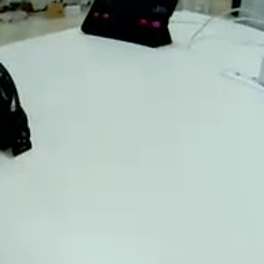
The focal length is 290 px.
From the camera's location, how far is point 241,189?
0.797ft

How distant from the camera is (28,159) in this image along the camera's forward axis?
0.270 metres

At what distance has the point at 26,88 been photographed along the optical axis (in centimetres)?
41.3

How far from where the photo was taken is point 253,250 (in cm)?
18.9

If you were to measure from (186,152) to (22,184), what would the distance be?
0.160m

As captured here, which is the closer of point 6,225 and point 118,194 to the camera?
point 6,225

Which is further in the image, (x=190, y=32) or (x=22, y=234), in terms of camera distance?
(x=190, y=32)

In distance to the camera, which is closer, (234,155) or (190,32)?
(234,155)

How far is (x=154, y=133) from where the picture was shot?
1.038 feet

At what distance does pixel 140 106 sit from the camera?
1.212 ft

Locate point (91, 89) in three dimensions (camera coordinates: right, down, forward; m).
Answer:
(-0.057, -0.061, 0.409)

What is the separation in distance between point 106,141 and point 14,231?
0.455 ft

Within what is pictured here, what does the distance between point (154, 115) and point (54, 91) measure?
0.503ft

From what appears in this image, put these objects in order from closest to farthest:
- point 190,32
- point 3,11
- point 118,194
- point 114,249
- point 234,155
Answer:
1. point 114,249
2. point 118,194
3. point 234,155
4. point 190,32
5. point 3,11

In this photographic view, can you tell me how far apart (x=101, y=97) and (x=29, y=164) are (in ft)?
0.523

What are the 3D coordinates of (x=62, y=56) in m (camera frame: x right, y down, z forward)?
(-0.131, -0.147, 0.540)

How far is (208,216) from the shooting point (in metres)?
0.216

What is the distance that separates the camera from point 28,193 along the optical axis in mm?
230

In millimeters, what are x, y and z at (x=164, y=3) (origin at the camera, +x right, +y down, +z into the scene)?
(86, -282, 601)

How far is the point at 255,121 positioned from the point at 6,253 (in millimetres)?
315

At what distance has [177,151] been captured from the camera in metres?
0.288

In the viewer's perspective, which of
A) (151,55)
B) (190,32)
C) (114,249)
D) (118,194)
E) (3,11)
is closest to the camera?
(114,249)

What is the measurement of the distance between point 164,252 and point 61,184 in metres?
0.109
